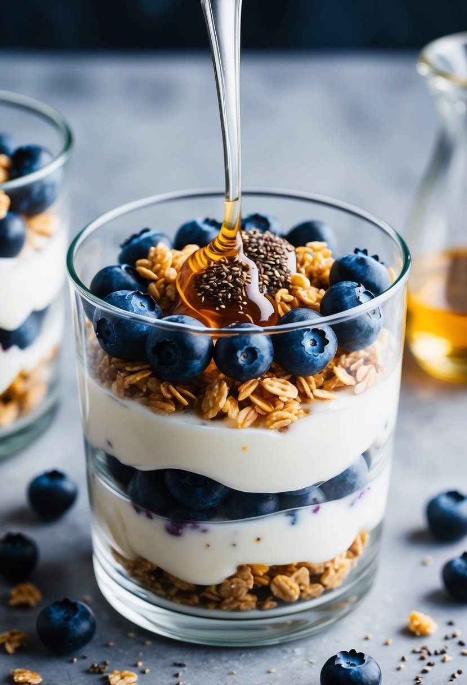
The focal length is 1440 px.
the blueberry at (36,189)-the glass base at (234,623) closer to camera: The glass base.
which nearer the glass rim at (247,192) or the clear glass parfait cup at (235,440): The clear glass parfait cup.
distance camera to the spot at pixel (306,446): 32.6 cm.
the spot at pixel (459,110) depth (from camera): 46.1 cm.
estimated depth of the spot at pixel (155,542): 34.4 cm.
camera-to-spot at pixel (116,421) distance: 33.6 cm.
